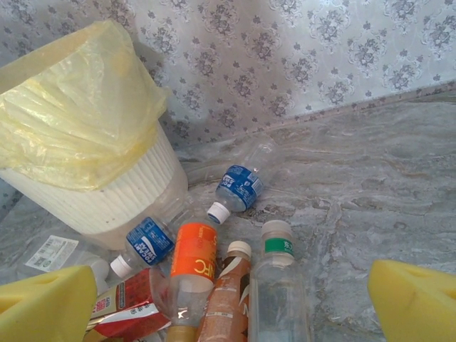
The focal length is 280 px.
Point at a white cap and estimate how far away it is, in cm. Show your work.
Position in the image: (217, 213)
Endpoints: (211, 207), (226, 219)
Apparent size = √((226 − 211)² + (219 − 207)²) = 19 px
True size ≈ 2.9 cm
Depth = focal length × true size ÷ apparent size = 280 × 2.9 ÷ 19 = 42.7 cm
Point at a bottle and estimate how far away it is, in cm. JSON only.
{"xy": [276, 320], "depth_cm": 28.6}
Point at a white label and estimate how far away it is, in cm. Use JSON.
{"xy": [58, 249], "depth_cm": 46.9}
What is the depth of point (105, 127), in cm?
33.2
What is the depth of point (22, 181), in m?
0.348
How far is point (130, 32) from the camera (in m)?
0.512
